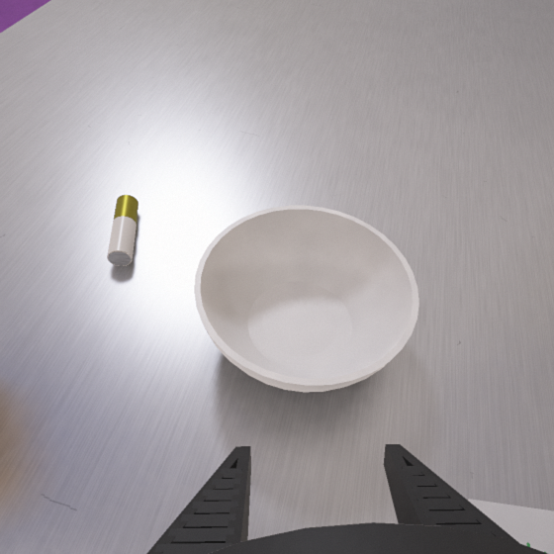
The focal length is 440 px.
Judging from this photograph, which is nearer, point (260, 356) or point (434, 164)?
point (260, 356)

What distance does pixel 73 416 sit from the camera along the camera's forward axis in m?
0.21

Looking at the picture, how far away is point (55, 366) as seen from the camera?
225 mm

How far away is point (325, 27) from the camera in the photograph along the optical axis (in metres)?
0.50

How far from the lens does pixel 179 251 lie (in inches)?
10.91

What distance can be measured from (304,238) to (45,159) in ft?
0.69

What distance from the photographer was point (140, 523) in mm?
183

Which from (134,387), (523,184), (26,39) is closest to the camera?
(134,387)

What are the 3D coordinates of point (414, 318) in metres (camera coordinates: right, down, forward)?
(0.063, 0.019, 0.203)

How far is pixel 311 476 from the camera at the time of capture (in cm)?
19.8

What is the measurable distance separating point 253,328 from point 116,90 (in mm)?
280

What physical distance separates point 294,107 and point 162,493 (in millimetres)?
321

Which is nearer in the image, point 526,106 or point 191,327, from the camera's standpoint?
point 191,327

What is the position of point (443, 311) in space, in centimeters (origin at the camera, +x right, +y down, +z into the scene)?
(9.8, 2.0, 25.8)

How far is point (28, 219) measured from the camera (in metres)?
0.29

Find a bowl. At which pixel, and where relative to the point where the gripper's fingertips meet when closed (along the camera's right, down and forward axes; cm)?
(306, 298), offset (0.6, -3.4, 13.9)

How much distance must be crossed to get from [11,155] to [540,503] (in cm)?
39.2

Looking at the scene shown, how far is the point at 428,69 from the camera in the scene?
1.458 ft

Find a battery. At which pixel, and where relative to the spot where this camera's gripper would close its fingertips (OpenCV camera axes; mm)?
(123, 230), offset (-104, -75, 152)
